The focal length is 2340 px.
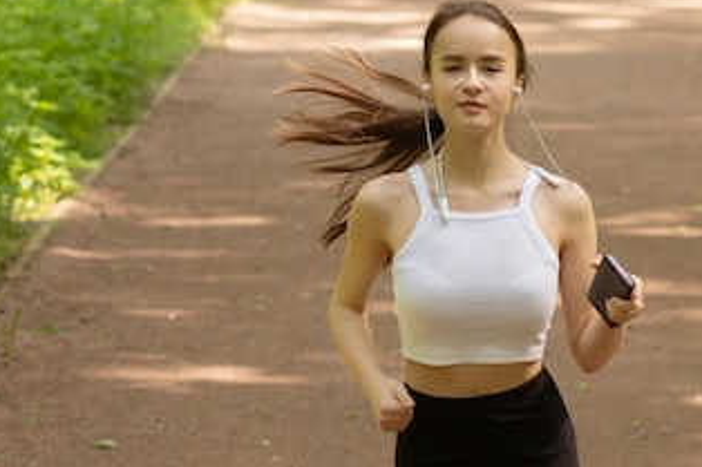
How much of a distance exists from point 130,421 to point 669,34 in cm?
1189

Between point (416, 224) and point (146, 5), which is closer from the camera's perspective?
point (416, 224)

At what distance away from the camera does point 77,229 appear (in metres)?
12.7

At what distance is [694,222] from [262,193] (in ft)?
8.52

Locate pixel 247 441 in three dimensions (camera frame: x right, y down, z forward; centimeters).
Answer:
(-41, 82, 917)

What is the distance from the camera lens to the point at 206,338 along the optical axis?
10694 mm

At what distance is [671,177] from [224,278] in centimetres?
347

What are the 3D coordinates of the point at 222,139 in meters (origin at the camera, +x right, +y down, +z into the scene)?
(-0.85, -0.62, 15.47)

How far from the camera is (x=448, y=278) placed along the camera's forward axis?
193 inches

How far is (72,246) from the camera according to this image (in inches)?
483

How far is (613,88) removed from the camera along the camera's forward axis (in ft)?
57.4

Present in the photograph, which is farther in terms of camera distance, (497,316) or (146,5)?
(146,5)

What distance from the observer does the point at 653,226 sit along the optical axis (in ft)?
41.8

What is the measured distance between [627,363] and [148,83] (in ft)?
23.8

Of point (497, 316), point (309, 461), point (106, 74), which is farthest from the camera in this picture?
point (106, 74)

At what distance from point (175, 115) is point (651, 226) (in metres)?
4.55

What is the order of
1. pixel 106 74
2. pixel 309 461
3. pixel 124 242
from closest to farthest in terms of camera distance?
pixel 309 461 → pixel 124 242 → pixel 106 74

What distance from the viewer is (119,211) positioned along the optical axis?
13.3 m

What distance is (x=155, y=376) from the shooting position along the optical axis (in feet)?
33.0

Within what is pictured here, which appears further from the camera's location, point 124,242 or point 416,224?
point 124,242

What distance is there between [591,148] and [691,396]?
551 centimetres

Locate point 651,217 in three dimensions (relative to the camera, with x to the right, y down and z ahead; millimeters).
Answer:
(1654, -85, 12971)

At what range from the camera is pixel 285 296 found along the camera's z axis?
37.6 ft
